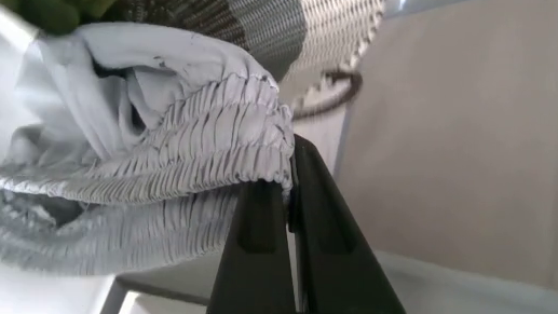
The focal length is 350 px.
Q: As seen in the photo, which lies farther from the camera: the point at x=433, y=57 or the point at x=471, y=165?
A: point at x=433, y=57
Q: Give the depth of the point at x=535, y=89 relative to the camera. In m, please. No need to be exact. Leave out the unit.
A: 0.86
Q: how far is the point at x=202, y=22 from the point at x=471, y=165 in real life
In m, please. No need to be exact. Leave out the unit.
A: 0.72
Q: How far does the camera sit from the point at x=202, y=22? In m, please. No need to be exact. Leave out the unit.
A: 0.73
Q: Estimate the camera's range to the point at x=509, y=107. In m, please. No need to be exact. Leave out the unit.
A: 0.88
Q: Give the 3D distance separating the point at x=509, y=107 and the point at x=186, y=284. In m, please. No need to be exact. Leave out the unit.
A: 0.89
